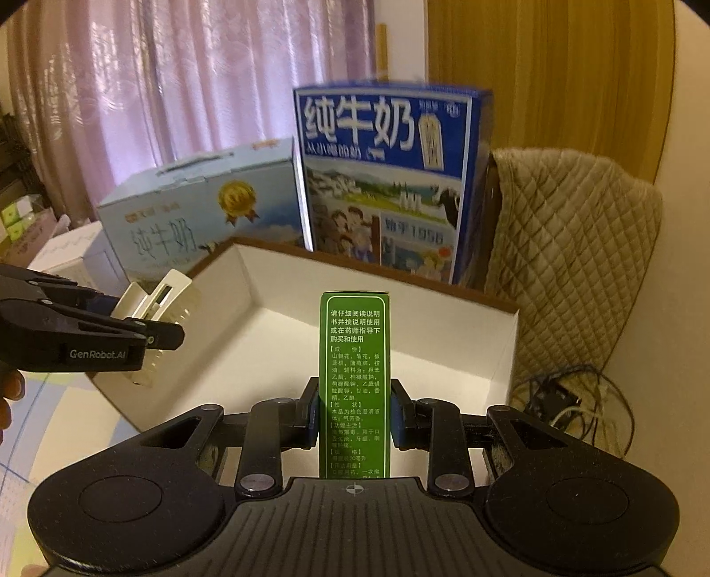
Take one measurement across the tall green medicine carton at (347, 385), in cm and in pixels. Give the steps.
True span ≈ 2.7 cm
Edges: (319, 385), (390, 385)
Span in pixels = 390 − 319 = 71 px
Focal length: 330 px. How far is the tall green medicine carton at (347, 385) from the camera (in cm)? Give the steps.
Depth = focal length × true span ÷ span in pixels = 330 × 2.7 ÷ 71 = 12.5 cm
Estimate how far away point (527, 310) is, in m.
0.526
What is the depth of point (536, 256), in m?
0.475
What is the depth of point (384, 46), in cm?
57.9
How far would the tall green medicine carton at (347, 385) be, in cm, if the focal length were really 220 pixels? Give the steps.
Depth = focal length × true span ÷ span in pixels = 220 × 2.7 ÷ 71 = 8.4 cm
